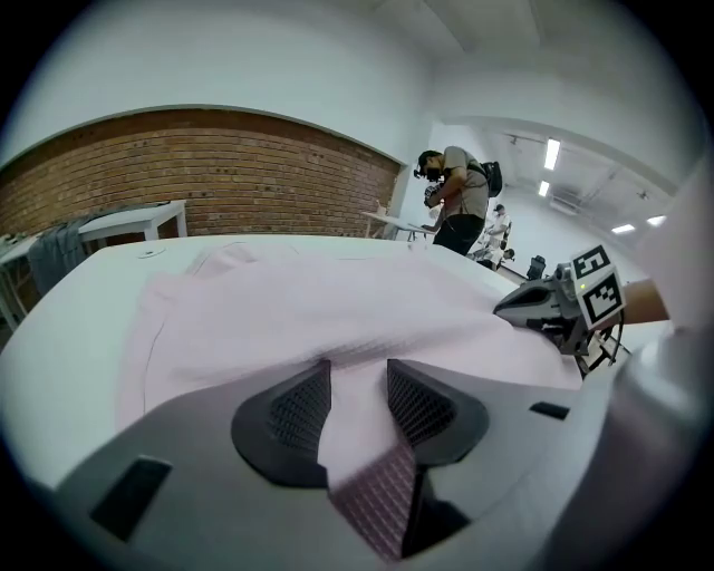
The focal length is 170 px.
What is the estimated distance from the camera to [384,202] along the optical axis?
1.98 m

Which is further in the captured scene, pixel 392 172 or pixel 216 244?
pixel 392 172

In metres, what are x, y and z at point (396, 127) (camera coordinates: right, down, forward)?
(0.432, -1.624, 1.372)

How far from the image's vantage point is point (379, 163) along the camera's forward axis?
165.6 cm

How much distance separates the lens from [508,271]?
130.47 inches

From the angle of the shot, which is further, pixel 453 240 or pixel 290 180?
pixel 290 180

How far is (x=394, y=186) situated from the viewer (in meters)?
1.94

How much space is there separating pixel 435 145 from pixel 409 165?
39.4 cm

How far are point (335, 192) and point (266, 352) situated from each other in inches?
68.08

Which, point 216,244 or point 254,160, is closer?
point 216,244

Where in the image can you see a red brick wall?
(201, 167)

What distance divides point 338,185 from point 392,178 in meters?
0.77

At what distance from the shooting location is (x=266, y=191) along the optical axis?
1.19 meters

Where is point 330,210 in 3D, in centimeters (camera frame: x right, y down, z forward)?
(-25.7, -73.0, 163.5)

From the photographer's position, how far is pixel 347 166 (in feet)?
4.87

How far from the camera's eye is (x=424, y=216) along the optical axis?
220.1 centimetres

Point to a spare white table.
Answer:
(140,218)

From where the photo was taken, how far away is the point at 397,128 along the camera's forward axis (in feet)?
4.55

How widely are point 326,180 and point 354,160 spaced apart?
377 mm
